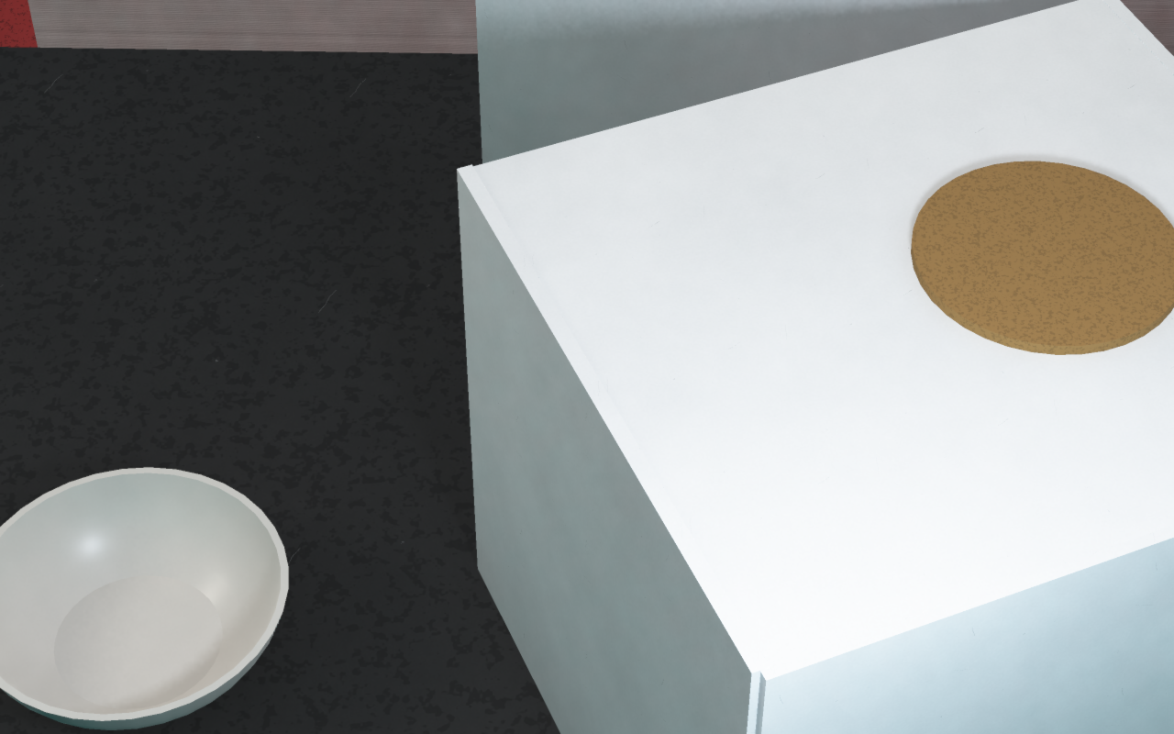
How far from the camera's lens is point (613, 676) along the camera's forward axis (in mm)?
800

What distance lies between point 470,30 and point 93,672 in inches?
28.46

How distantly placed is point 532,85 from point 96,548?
0.27 m

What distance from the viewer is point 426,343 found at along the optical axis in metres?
1.05

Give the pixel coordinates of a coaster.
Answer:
(1046, 258)

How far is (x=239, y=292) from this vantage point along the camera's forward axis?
3.510ft

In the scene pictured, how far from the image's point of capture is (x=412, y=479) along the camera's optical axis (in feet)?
3.25

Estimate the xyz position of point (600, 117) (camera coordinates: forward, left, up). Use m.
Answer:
(1.002, -0.006, 0.106)

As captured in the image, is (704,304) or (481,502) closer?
(704,304)

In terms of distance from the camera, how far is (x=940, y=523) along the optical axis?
0.69m

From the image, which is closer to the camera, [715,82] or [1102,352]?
[1102,352]

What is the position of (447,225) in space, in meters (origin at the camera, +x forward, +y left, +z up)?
(1.101, 0.066, 0.067)

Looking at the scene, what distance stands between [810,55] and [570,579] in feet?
0.83

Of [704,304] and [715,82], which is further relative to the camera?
[715,82]

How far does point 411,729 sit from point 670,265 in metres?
0.24

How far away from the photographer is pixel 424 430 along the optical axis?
1.01m

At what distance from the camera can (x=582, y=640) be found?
32.50 inches

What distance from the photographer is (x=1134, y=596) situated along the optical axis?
2.307ft
